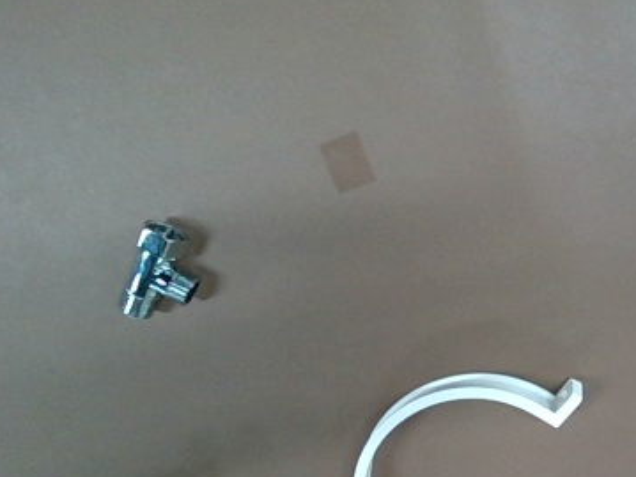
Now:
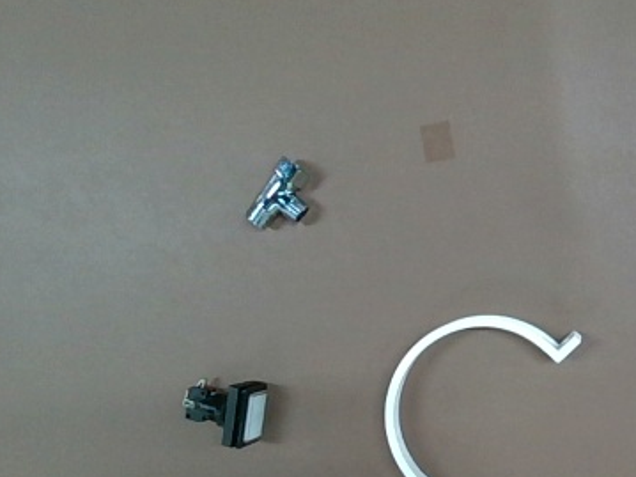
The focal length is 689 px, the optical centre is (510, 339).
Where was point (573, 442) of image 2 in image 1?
out of view
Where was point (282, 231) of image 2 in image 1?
[174, 313]
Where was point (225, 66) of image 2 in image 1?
[34, 106]
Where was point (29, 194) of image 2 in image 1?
out of view
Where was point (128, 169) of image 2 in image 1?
out of view
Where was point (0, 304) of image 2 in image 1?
out of view
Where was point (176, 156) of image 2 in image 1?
[8, 241]
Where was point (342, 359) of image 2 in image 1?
[290, 452]
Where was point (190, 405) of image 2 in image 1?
out of view
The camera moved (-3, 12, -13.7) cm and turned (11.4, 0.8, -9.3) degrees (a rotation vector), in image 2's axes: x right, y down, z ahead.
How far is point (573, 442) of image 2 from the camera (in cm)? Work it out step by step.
In image 1: out of view, so can't triangulate
Estimated depth ≈ 56.7 cm
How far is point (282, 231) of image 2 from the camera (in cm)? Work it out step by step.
In image 1: (174, 313)
Lens distortion: small
Without the rotation = (174, 313) rotated by (-11.4, -0.8, 9.3) degrees = (158, 395)
Parallax in y = 395 − 231 = 164 px
Pixels from centre = 395 − 339 = 56 px
Depth = (focal length × move down − pixels from centre × move ahead) ÷ parallax = (689 × 12 − 56 × (-13.7)) ÷ 164 = (8268 − (-767.2)) ÷ 164 = 9035.2 ÷ 164 = 55.1 cm
